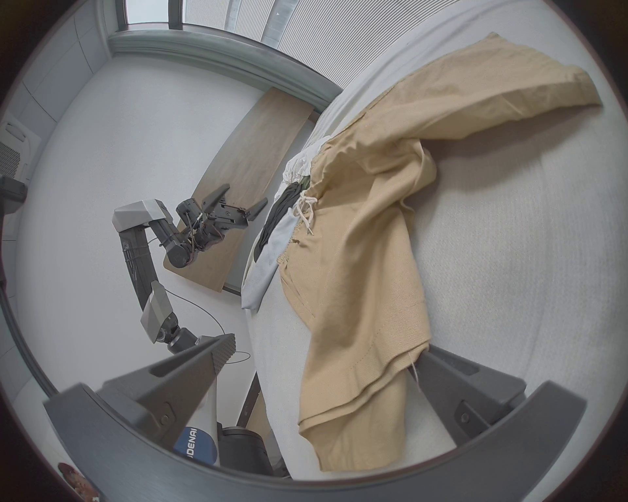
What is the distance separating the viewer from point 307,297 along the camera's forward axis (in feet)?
0.764

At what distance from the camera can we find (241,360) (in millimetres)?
1046

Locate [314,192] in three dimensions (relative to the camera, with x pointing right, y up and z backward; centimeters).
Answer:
(0.2, 11.6, -32.3)

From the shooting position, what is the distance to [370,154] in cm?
15.6

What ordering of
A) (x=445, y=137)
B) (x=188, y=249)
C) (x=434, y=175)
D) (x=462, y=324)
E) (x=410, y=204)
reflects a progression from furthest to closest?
(x=188, y=249) > (x=410, y=204) > (x=434, y=175) > (x=445, y=137) > (x=462, y=324)

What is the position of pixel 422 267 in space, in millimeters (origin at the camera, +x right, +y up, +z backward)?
(75, -11, -105)

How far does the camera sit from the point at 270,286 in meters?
0.420

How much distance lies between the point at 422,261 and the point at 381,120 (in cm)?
13.3

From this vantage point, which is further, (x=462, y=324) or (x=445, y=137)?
(x=445, y=137)

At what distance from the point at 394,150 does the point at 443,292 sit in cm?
12.4

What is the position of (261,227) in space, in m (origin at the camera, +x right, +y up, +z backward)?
(-0.324, 0.152, -1.031)

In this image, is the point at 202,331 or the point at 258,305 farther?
the point at 202,331

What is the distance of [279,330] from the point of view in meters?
0.271

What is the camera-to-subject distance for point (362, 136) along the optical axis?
0.498 feet

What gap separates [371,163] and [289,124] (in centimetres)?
122.6

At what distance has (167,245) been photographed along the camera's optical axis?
32.6 cm

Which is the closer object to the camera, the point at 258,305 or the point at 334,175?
the point at 334,175

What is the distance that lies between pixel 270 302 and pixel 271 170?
0.917 metres

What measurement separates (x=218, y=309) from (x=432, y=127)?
47.55 inches

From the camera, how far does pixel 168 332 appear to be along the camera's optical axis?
1.115ft

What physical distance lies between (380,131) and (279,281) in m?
0.334

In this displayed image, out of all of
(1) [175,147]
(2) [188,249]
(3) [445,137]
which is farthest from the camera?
(1) [175,147]

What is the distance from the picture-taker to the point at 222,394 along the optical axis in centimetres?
98.2
